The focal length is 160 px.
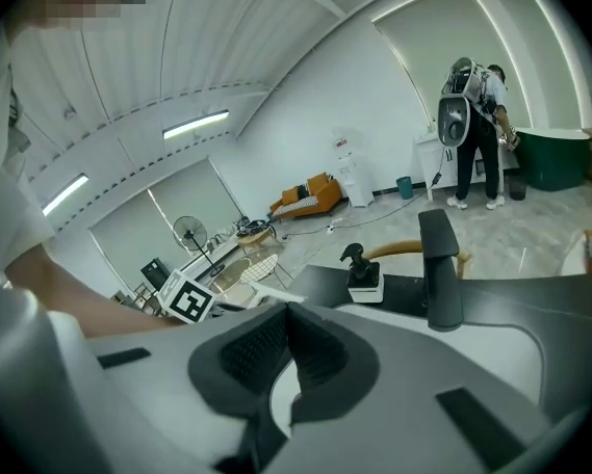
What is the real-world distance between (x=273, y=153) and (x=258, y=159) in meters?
0.603

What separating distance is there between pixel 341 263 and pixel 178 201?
3733mm

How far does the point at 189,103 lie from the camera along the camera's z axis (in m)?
1.489

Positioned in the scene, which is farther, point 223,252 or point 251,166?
point 251,166

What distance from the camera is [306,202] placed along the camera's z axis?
299.2cm

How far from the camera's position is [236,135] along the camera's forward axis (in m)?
3.565

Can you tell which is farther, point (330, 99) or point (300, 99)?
point (300, 99)

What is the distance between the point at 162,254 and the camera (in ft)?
9.472

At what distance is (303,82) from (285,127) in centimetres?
93.1

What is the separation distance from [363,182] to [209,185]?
352.0 centimetres

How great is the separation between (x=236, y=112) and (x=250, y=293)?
11.886 feet

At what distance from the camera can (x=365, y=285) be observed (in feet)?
0.951

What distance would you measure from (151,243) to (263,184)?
3227 millimetres

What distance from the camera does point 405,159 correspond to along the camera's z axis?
1.859m

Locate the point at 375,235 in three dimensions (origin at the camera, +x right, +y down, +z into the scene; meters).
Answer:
(0.900, -0.011, 1.692)

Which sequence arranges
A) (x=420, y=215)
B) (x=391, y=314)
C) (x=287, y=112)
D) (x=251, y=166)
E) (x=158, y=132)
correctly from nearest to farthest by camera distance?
(x=420, y=215), (x=391, y=314), (x=158, y=132), (x=287, y=112), (x=251, y=166)

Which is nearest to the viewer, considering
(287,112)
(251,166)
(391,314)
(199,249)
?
(391,314)

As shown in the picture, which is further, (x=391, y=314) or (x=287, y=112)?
(x=287, y=112)

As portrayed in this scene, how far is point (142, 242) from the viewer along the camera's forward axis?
8.495 feet

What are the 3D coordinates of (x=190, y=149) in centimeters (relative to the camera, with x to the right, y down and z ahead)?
(-258.3, -215.0, 305.8)

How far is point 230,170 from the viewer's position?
3746mm

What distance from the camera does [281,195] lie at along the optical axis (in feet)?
13.342

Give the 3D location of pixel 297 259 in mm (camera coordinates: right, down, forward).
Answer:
(15, 301, 2095)
